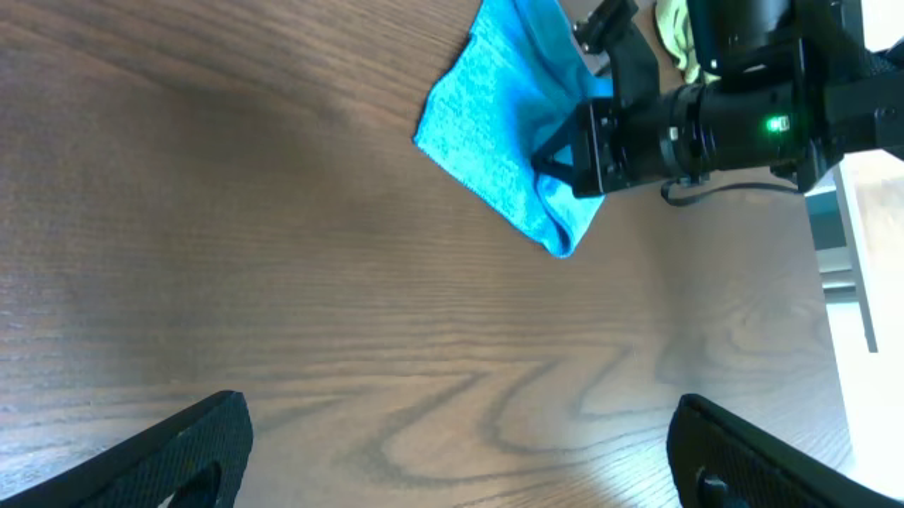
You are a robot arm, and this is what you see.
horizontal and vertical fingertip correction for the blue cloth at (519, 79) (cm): right 5.7; up 3.2
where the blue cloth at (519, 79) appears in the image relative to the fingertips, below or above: above
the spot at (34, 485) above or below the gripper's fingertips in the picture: below
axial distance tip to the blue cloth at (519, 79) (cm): 37.6
